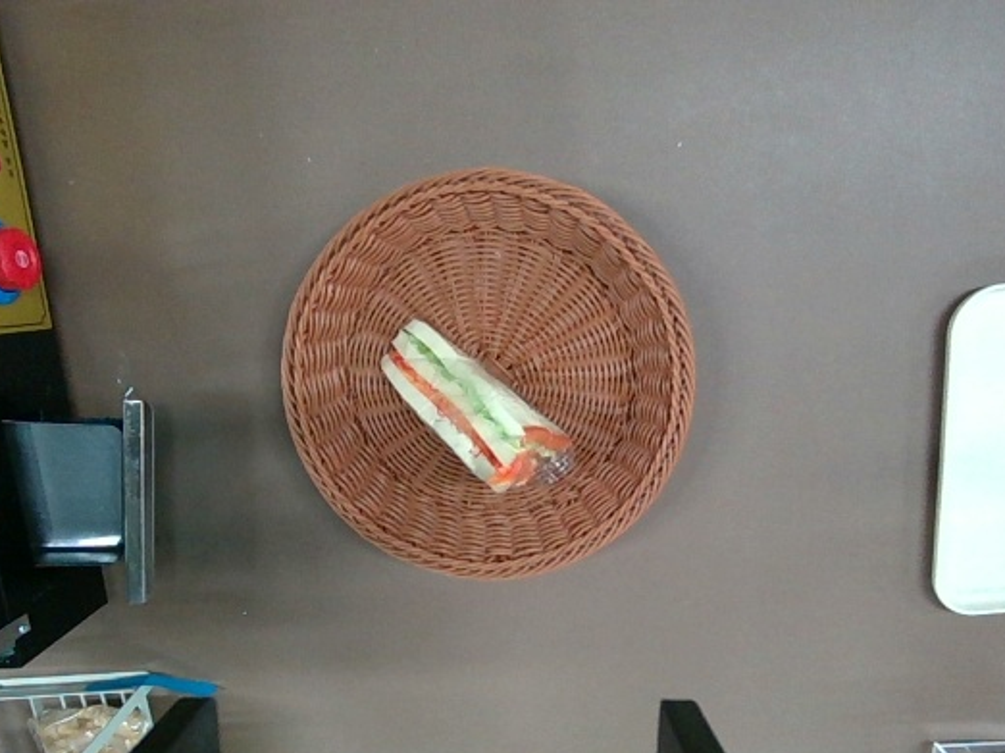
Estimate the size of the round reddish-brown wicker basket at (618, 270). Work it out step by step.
Real size ≈ 29.2 cm
Edge pixels: (282, 374), (694, 374)
Apparent size = 694 - 282 = 412 px
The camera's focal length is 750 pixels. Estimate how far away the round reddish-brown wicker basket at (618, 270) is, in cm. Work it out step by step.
Distance = focal length · real size / apparent size = 750 · 29.2 / 412 = 53.2 cm
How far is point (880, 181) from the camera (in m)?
0.526
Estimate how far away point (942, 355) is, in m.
0.558
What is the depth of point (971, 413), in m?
0.566
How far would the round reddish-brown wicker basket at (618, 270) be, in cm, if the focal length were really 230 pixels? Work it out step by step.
Distance = focal length · real size / apparent size = 230 · 29.2 / 412 = 16.3 cm
